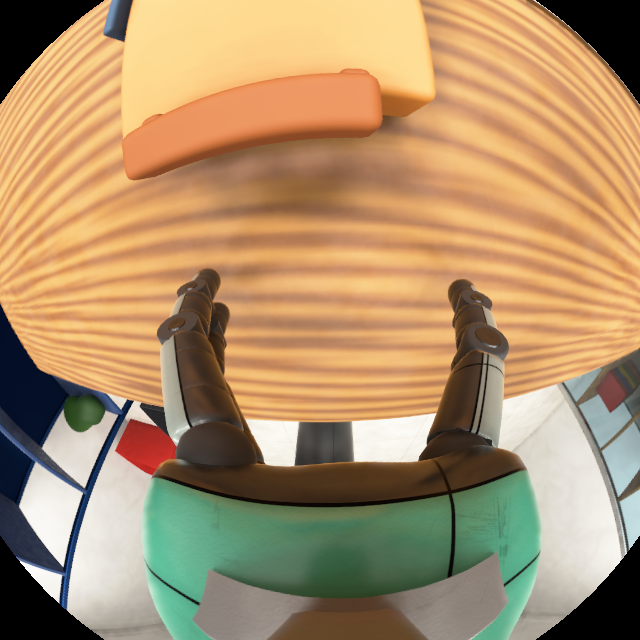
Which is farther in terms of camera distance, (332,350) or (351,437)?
(351,437)

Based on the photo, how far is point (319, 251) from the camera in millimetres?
140

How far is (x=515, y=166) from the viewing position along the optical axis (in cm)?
9.1

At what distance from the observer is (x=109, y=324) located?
0.182 meters

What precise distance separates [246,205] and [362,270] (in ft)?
0.274

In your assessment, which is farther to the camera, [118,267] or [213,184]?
[118,267]

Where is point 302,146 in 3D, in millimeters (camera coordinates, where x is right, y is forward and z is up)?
(-10, 102, 95)

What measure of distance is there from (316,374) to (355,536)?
18.7 cm

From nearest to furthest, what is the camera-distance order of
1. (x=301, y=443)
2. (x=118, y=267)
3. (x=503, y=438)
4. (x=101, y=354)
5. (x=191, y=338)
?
(x=191, y=338) < (x=118, y=267) < (x=101, y=354) < (x=301, y=443) < (x=503, y=438)

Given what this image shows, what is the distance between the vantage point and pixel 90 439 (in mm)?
1528

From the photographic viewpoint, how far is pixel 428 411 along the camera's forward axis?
9.63 inches

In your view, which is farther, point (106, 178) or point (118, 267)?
point (118, 267)

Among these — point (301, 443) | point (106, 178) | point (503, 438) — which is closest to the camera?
point (106, 178)

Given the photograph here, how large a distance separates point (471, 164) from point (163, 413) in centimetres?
226.0

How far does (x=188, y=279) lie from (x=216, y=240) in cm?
4.1

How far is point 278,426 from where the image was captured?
178.4 centimetres

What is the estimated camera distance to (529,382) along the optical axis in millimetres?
222

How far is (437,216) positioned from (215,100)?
0.131m

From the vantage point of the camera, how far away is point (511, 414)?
1.804 metres

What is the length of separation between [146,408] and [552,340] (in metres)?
2.150

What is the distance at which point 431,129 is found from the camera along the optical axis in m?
0.090

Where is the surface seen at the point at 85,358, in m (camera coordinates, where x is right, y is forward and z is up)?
(-0.367, 0.227, -0.060)

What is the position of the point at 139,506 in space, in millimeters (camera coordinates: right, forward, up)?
(-2686, 1886, -2775)
